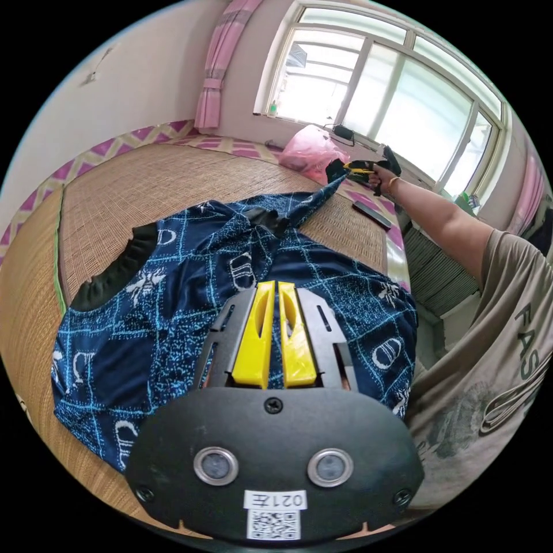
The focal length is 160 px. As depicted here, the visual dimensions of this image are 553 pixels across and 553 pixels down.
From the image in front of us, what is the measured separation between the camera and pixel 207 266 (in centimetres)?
29.5

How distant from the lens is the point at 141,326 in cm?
20.4

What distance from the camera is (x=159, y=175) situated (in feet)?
1.77

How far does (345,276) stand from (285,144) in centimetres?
159.3

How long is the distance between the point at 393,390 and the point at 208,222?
57.2 cm

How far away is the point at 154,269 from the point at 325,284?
0.35 metres

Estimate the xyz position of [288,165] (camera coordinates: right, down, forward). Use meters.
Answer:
(0.064, -0.688, 0.815)

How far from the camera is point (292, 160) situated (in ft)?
2.60

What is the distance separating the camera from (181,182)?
0.52m

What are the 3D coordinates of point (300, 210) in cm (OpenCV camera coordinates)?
(7.2, -22.2, 47.6)

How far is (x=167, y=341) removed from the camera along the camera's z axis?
204 mm

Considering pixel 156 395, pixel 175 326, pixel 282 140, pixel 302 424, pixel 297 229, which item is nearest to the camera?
pixel 302 424

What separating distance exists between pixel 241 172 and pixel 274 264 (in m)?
0.58

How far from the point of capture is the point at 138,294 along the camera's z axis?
227 mm

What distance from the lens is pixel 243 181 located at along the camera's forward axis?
1.915 ft

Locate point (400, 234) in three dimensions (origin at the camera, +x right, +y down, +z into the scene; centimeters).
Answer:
(64.9, -25.2, 69.8)

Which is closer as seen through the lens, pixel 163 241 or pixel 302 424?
pixel 302 424

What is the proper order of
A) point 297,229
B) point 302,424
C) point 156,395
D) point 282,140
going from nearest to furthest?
point 302,424
point 156,395
point 297,229
point 282,140

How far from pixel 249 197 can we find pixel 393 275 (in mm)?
543

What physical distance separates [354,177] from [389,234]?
816mm

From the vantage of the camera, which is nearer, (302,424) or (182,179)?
(302,424)

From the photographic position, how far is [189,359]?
0.653 ft

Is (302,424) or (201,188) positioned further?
(201,188)
